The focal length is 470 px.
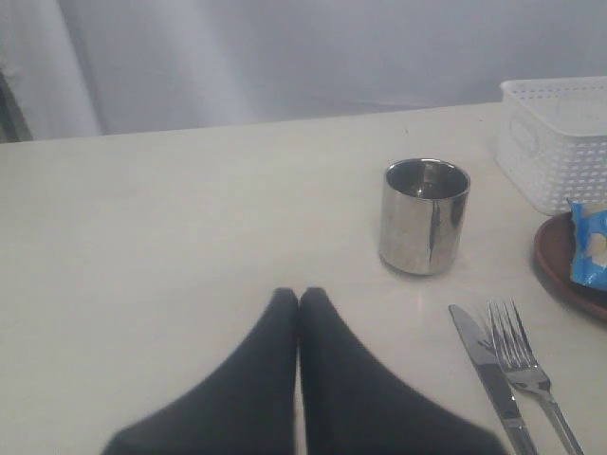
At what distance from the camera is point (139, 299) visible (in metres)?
0.396

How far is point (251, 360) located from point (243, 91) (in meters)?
0.729

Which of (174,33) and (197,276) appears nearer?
(197,276)

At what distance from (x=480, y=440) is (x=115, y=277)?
1.354ft

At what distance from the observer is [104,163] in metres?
0.611

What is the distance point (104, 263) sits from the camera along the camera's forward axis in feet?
1.434

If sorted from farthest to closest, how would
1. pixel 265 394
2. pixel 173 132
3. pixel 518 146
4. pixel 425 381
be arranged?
pixel 173 132, pixel 518 146, pixel 425 381, pixel 265 394

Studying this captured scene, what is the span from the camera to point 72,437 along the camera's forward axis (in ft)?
0.977

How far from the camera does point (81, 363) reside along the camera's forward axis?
1.130 feet

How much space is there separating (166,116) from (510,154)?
0.541 meters

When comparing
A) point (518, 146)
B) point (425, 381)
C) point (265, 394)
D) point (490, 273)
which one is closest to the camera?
point (265, 394)

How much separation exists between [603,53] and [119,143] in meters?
0.770

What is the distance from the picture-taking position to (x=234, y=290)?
15.64 inches

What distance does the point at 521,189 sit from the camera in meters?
0.503

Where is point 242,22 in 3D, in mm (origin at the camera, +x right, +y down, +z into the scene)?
(-90, -279, 711)

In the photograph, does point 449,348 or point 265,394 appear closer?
point 265,394

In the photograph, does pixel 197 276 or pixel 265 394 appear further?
pixel 197 276

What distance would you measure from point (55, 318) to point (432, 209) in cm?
31.3

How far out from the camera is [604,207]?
395mm

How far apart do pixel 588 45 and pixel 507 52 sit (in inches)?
5.05

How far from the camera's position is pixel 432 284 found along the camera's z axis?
39.1cm

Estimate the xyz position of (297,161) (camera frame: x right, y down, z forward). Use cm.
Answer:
(-0.6, -5.7, 59.4)

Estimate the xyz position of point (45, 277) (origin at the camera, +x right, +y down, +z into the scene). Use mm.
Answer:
(-230, 64, 425)
